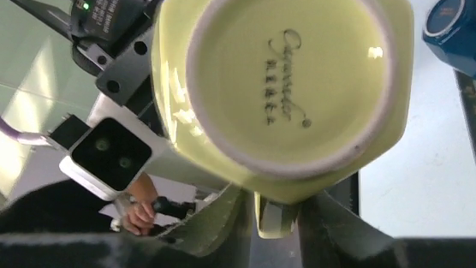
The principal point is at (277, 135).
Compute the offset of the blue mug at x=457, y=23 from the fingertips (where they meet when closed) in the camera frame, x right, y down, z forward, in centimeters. 16.5, -11.8, 15.2
